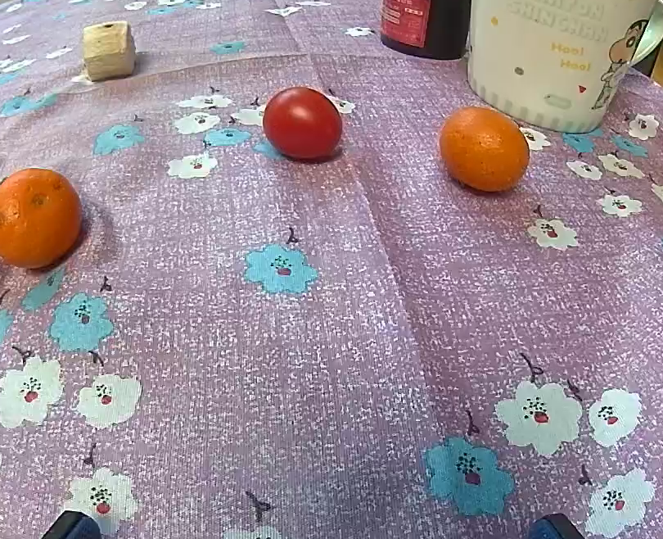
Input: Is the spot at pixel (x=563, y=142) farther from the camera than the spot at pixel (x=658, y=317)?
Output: yes
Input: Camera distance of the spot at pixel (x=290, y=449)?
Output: ~116 millimeters
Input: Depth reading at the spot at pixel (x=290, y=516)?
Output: ~104 millimeters
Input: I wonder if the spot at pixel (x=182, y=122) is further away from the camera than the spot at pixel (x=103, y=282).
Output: yes
